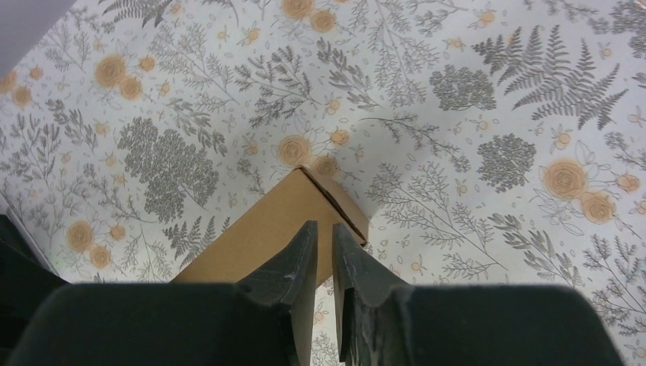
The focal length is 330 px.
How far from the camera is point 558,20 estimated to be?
0.349 m

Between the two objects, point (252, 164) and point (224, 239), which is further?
point (252, 164)

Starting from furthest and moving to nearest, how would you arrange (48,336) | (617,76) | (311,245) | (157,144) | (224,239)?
(157,144)
(617,76)
(224,239)
(311,245)
(48,336)

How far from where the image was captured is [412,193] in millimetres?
359

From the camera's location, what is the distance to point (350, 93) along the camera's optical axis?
379mm

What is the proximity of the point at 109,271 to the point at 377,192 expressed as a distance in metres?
0.348

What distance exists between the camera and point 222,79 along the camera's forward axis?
0.407m

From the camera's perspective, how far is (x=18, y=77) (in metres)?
0.458

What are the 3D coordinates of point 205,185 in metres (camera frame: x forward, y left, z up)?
(0.400, 0.147, 0.001)

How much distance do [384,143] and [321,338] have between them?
0.227 meters

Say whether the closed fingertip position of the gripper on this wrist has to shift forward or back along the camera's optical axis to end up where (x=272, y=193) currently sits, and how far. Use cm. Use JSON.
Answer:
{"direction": "forward", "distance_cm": 4.3}

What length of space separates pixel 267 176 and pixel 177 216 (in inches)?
4.93

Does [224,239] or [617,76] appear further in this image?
[617,76]

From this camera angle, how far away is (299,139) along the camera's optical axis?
1.263 ft

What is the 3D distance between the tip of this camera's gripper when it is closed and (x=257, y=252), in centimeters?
6.0

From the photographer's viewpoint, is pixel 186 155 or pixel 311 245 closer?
pixel 311 245

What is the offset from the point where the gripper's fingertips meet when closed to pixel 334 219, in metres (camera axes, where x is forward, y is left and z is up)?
(0.034, -0.005, 0.000)

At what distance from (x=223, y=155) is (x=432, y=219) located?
25.3cm

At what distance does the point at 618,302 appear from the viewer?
12.56 inches

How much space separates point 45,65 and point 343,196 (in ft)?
1.515

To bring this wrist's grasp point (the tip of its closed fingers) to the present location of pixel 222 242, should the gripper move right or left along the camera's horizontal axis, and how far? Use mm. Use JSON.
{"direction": "left", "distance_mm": 61}

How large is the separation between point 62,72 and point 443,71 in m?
0.501

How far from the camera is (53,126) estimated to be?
443 millimetres

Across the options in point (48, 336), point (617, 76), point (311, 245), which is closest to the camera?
point (48, 336)

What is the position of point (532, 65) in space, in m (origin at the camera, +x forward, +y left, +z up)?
(0.349, -0.221, 0.129)

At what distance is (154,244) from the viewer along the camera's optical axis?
40.5cm

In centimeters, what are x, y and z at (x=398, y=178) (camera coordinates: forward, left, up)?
(36.3, -8.0, 0.9)
